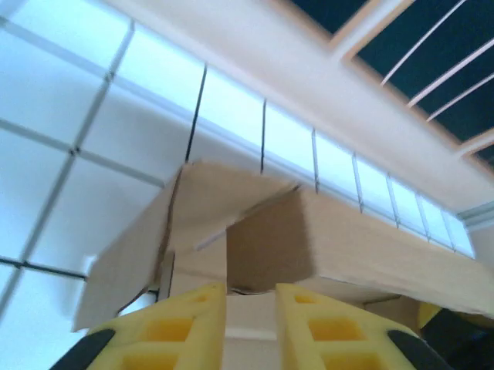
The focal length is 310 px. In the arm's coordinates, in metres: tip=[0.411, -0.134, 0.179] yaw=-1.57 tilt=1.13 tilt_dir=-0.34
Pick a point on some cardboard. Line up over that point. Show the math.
Cardboard: pixel (292, 234)
Spot straight below the gripper: (104, 341)
Gap right in the picture: about 0.036 m
Gap up in the picture: about 0.036 m
Picture right, in the arm's axes = (cos(yaw), sin(yaw)) = (cos(-1.57), sin(-1.57)) = (0.001, -1.000)
Picture up, in the arm's axes = (-sin(yaw), cos(yaw)) = (1.000, 0.001)
Move = gap right * picture right + gap up * picture up = 0.036 * (0.001, -1.000) + 0.036 * (1.000, 0.001) = (0.036, -0.036) m
Target = tip + move = (0.411, -0.134) + (0.036, -0.036) = (0.447, -0.170) m
Distance to move = sqrt(0.036^2 + (-0.036)^2) = 0.051 m
Already lined up (within 0.02 m)? 0.051 >= 0.02, so no
